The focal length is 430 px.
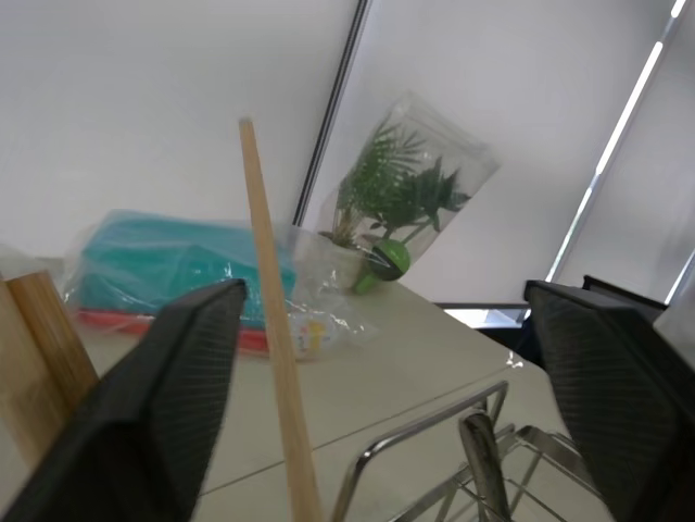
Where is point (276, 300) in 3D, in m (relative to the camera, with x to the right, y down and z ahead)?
(-0.019, 0.010, 0.116)

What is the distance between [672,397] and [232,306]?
0.258 feet

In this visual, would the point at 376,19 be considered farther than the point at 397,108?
Yes

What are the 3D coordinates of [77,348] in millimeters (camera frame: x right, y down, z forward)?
(-55, 18, 87)

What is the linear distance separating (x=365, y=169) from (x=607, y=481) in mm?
628

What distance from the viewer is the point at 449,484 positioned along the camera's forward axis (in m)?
0.18

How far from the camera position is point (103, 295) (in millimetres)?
415

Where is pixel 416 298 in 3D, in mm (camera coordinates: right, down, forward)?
(135, 72, 849)

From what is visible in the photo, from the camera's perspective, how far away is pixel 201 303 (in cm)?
8.0

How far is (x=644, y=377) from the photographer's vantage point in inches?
2.52

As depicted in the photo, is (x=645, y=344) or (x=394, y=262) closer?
(x=645, y=344)

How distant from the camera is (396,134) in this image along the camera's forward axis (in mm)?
662

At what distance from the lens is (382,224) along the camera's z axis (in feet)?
2.44

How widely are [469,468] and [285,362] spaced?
0.392 feet

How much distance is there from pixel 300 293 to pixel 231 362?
1.443 feet

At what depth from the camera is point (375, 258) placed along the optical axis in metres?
0.72

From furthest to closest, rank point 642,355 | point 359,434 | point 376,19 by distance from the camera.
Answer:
1. point 376,19
2. point 359,434
3. point 642,355

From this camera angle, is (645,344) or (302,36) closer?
(645,344)

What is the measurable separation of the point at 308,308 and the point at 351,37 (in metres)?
0.62

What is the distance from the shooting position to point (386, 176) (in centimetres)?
67.4

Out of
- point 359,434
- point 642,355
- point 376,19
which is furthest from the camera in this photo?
point 376,19

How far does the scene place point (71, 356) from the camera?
85mm

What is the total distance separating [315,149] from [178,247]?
1.753ft
